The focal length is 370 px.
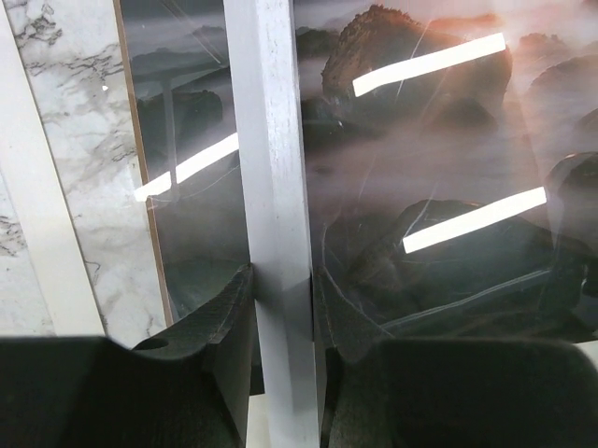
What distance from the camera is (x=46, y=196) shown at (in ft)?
0.552

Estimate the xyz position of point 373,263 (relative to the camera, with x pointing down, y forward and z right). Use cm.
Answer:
(1.6, 16.8, 3.3)

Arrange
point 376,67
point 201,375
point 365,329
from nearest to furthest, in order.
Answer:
point 201,375, point 365,329, point 376,67

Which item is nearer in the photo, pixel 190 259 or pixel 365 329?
pixel 365 329

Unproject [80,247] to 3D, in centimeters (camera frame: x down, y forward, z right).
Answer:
(0.9, 17.3, -10.5)

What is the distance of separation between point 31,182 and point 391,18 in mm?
174

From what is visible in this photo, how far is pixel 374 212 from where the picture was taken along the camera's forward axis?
0.535ft

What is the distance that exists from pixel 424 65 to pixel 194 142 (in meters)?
0.102

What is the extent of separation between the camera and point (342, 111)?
0.155 metres

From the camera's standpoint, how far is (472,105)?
0.502ft

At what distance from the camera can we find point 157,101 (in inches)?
6.18

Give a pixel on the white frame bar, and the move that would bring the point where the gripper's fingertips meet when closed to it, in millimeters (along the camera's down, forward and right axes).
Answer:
(273,168), offset (-40, -22, -3)

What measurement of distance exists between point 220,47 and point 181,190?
63 millimetres

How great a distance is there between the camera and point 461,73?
0.150m

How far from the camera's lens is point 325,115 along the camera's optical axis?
0.510ft

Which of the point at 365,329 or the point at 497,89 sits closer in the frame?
the point at 365,329

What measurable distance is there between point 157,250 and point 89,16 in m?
0.104

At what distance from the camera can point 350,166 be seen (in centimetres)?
15.9
